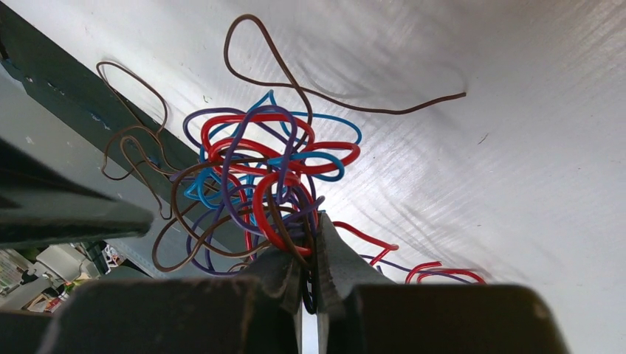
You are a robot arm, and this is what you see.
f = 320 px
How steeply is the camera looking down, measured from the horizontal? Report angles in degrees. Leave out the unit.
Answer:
39
